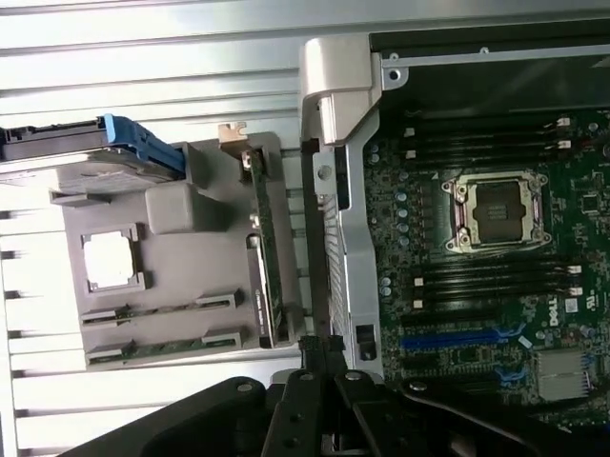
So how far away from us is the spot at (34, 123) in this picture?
366 mm.
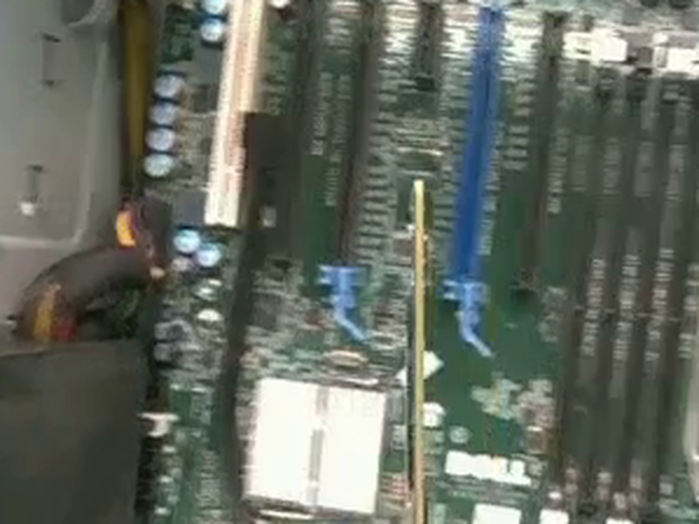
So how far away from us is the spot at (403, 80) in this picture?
314 mm.
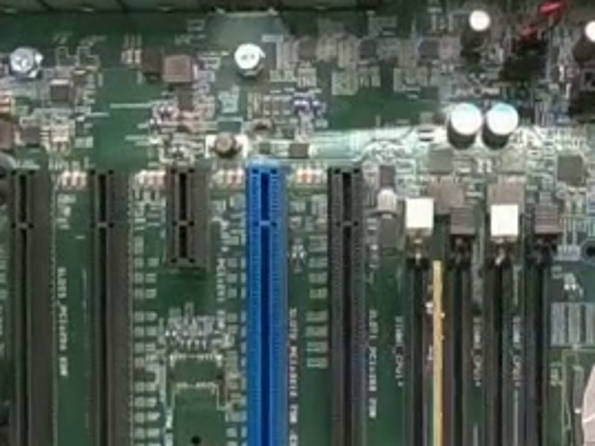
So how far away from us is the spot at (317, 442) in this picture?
222 mm.
